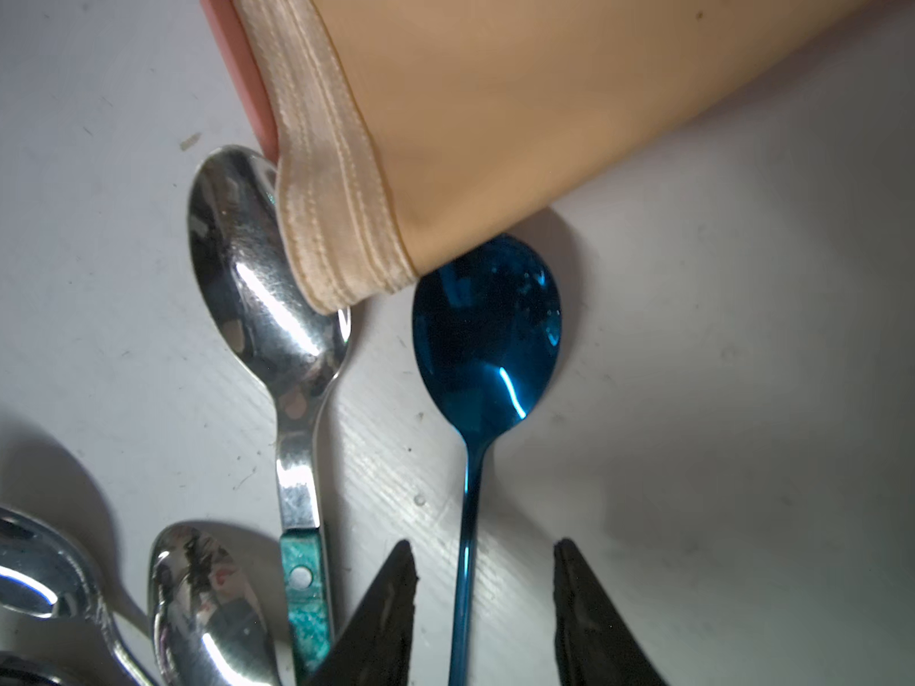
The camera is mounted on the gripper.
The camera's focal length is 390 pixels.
To guard the glossy blue spoon at 488,318 against a sideways collision with the steel spoon at 42,591, on which side of the glossy blue spoon at 488,318 should a bumper go, left or right?
left
Is the glossy blue spoon at 488,318 the wrong answer to 'which is more to the left in this image, the glossy blue spoon at 488,318 or the steel spoon at 42,591?'
yes
